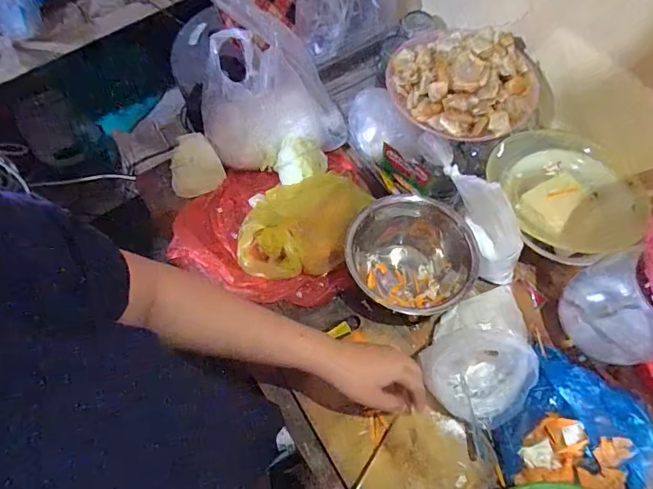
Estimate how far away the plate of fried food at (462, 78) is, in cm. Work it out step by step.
Edges: (386, 85), (540, 85)
Physical size ≈ 22.1 cm
Size in the image = 540 − 386 = 154 px
Focal length ≈ 420 px
Distance from the camera = focal length × physical size / size in the image = 420 × 22.1 / 154 = 60.3 cm
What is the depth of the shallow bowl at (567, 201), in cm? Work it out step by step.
Edges: (491, 181), (636, 181)
Physical size ≈ 21.2 cm
Size in the image = 636 − 491 = 145 px
Distance from the camera = focal length × physical size / size in the image = 420 × 21.2 / 145 = 61.4 cm
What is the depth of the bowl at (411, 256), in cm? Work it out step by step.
Edges: (344, 258), (478, 258)
Physical size ≈ 18.7 cm
Size in the image = 478 − 344 = 134 px
Distance from the camera = focal length × physical size / size in the image = 420 × 18.7 / 134 = 58.6 cm
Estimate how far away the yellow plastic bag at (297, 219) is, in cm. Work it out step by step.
Edges: (254, 201), (372, 201)
Physical size ≈ 17.4 cm
Size in the image = 372 − 254 = 118 px
Distance from the camera = focal length × physical size / size in the image = 420 × 17.4 / 118 = 61.9 cm
